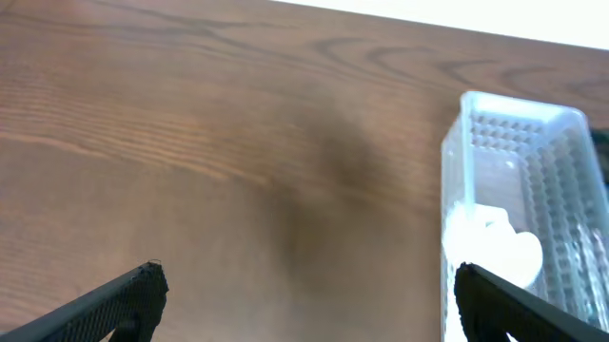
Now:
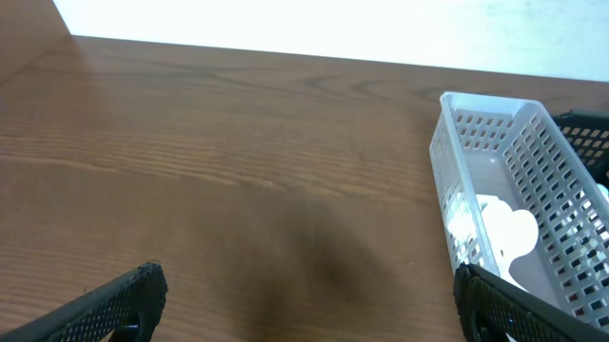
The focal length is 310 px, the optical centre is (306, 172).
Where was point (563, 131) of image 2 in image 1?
[599, 149]
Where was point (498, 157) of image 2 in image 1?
[516, 160]
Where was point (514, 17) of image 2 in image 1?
out of view
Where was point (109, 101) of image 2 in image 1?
[95, 64]
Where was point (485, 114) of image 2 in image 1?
[511, 118]
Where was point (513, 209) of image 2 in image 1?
[518, 231]
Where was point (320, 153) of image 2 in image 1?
[319, 144]
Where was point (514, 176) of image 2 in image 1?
[529, 187]
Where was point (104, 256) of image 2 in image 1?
[94, 254]
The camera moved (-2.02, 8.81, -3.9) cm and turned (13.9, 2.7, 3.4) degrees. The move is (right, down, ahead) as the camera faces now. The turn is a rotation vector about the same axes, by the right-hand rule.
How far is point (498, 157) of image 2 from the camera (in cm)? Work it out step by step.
In image 1: (516, 160)
Lens distortion: small
Corrected for the turn = (516, 160) rotated by (-13.9, -2.7, -3.4) degrees = (499, 223)
Parallax in y = 223 - 157 = 66 px
Pixels from centre = 223 - 172 = 51 px
Depth = (focal length * move down - pixels from centre * move ahead) / parallax = (310 * 8.81 - 51 * (-3.9)) / 66 = (2731.1 - (-198.9)) / 66 = 2930 / 66 = 44.4 cm
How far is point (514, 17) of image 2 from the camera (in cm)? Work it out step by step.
In image 1: out of view, so can't triangulate
Estimated depth ~ 52.0 cm
